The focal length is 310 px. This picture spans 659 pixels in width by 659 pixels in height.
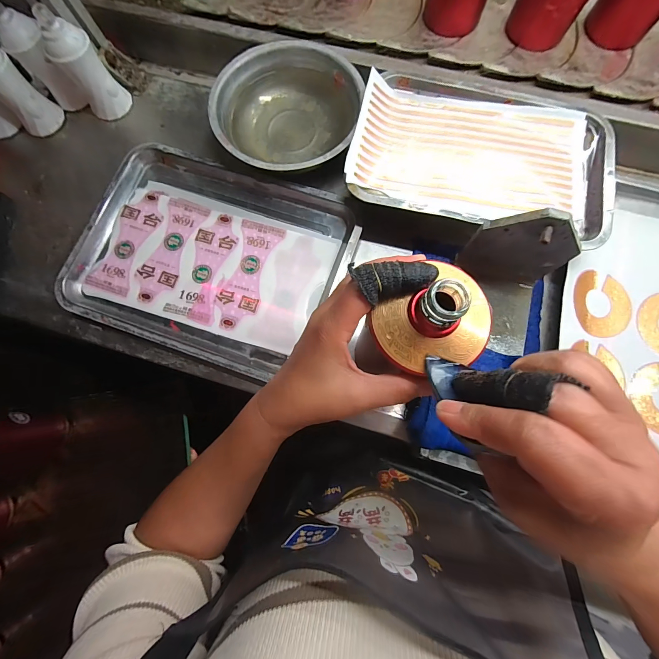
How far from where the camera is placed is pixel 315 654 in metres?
0.165

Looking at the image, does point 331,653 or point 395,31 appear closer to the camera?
point 331,653

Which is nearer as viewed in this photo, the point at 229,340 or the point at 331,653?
the point at 331,653

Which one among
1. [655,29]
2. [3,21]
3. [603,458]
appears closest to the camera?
[603,458]

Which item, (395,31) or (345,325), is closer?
(345,325)

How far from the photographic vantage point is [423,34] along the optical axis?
1.454 ft

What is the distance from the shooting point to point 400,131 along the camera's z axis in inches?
15.15

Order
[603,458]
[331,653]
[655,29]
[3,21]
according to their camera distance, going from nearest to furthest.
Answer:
1. [603,458]
2. [331,653]
3. [3,21]
4. [655,29]

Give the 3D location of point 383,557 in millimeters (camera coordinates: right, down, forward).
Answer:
(38, 161, 215)

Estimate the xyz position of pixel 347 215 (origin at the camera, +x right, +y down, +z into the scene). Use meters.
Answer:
(0.023, -0.149, 0.400)

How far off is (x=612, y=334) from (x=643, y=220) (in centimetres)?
17.5

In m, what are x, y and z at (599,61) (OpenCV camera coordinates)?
(0.380, -0.376, 0.430)

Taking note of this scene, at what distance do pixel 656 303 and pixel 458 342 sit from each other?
379 mm

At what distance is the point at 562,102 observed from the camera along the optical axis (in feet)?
1.289

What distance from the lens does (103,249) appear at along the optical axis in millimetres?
416

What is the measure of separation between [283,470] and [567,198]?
48.8 centimetres

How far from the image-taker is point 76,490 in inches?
21.01

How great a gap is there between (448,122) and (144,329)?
462 millimetres

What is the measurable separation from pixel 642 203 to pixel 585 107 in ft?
0.483

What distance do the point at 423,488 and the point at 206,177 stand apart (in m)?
0.469

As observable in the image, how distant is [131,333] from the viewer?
0.373 metres

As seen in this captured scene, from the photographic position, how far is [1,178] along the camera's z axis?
0.449 metres

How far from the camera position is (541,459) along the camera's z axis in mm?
124
